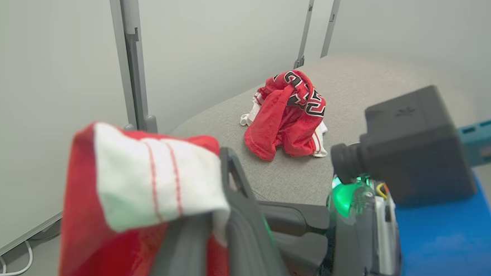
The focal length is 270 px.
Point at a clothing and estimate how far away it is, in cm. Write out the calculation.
Position in the image: (283, 118)
Edge pixels: (280, 74), (286, 152)
Apparent size = sqrt((286 - 280)^2 + (152 - 74)^2) = 78 px
Actual size ≈ 14.4 cm
Depth = focal length * actual size / apparent size = 270 * 14.4 / 78 = 49.8 cm
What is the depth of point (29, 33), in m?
0.51
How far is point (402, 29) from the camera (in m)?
1.20
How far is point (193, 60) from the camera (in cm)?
89.7
